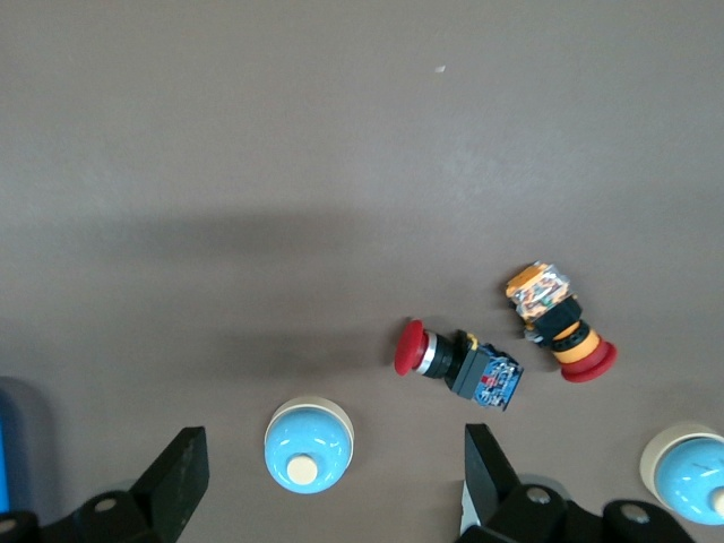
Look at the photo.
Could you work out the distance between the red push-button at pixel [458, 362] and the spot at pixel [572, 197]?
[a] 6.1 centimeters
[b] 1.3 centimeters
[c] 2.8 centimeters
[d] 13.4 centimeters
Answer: [d] 13.4 centimeters
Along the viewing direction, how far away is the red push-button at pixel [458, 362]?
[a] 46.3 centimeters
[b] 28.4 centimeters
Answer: [b] 28.4 centimeters
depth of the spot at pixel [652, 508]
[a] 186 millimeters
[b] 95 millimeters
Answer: [b] 95 millimeters
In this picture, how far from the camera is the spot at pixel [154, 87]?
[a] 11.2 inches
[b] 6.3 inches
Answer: [a] 11.2 inches
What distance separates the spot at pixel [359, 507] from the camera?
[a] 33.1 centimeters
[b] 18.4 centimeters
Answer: [a] 33.1 centimeters
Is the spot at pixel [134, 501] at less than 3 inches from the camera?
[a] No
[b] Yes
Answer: [a] No
